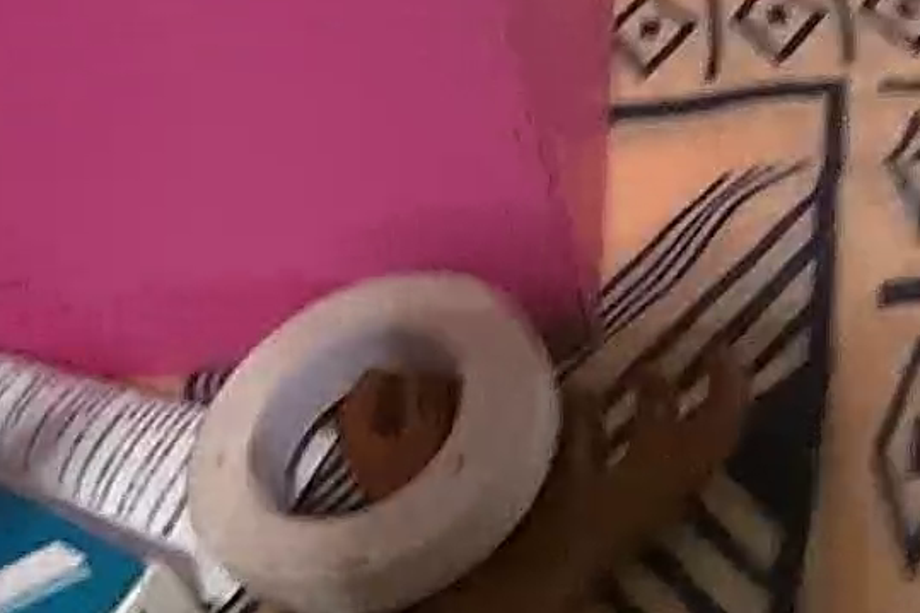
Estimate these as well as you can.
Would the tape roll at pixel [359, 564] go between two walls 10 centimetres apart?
Yes.

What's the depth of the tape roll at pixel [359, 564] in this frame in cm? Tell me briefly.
Roughly 14.3 centimetres from the viewpoint.

